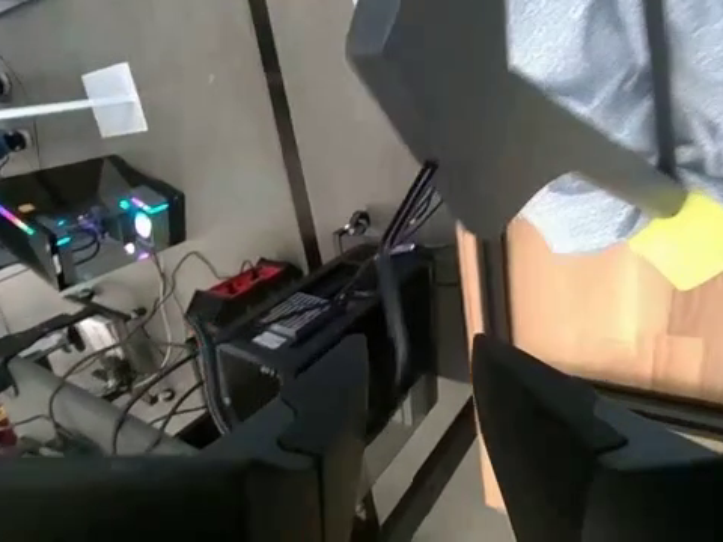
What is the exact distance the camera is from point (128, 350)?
106.87 inches

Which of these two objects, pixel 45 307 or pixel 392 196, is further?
pixel 45 307

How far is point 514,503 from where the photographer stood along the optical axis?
82 millimetres

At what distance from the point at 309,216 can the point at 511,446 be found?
1.590 m

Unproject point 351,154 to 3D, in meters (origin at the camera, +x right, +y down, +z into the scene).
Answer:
(-0.028, -0.343, 1.440)

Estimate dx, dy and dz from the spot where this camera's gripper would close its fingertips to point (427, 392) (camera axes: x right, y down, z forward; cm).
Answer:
(16.9, 31.9, 124.6)

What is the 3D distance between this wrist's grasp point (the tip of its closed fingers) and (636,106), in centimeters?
23.0

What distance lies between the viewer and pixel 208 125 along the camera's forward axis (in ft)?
5.797

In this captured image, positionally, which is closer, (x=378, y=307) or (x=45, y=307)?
(x=378, y=307)

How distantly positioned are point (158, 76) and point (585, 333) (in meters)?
1.872

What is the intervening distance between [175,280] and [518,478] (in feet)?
7.940

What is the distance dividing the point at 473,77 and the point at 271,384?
0.862m

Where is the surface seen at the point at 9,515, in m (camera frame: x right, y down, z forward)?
(-0.026, 0.018, 0.037)

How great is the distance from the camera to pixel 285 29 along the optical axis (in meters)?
1.404

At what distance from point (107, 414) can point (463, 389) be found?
3.417 feet

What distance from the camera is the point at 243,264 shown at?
6.455 feet

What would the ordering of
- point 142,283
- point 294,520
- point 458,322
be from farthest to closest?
point 142,283
point 458,322
point 294,520

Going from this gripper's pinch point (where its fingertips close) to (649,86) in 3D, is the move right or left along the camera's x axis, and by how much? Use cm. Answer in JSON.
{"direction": "right", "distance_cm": 13.9}

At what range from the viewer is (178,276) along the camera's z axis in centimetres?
229.0

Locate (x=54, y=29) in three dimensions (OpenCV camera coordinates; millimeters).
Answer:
(-1285, -1015, 2086)

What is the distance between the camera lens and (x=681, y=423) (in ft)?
1.156

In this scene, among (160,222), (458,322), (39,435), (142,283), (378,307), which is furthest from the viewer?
(142,283)

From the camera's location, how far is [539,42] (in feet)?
0.878

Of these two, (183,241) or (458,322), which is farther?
(183,241)

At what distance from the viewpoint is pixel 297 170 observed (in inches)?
62.88

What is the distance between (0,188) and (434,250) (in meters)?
1.679

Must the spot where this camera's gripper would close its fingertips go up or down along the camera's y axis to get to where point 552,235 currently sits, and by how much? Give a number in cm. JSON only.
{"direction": "up", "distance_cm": 4.5}
